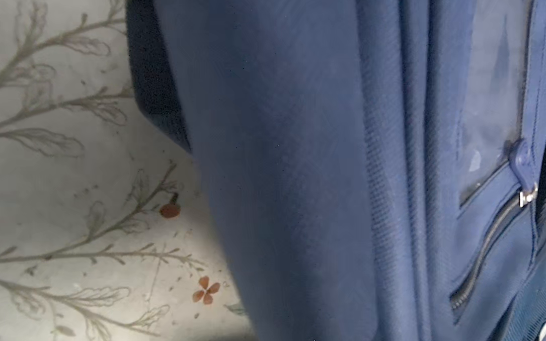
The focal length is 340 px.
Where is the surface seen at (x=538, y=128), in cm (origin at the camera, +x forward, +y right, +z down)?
(15.9, 14.0, -2.2)

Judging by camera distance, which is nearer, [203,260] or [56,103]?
[56,103]

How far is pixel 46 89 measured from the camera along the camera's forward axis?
0.402 ft

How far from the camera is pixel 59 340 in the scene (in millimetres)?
123

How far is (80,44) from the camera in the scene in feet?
0.419

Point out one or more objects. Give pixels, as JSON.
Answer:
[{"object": "blue shoulder strap", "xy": [299, 230]}]

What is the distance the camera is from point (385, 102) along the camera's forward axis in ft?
0.202

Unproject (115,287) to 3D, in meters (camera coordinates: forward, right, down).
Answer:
(0.133, -0.056, 0.041)

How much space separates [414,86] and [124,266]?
4.66 inches

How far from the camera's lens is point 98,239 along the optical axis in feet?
0.428

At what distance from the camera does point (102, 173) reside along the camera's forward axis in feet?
0.431

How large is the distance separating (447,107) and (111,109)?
11.2 centimetres

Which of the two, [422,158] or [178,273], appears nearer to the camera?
[422,158]

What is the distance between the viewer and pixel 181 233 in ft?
0.488

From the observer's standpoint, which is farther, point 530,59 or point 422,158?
point 530,59

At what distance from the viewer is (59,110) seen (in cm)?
12.4

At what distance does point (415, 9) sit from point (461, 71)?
0.017 m

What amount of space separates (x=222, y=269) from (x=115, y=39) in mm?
93
